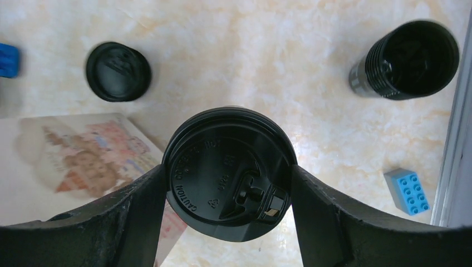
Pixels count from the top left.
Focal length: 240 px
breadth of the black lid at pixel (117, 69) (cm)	10.0
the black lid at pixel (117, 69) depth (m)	0.386
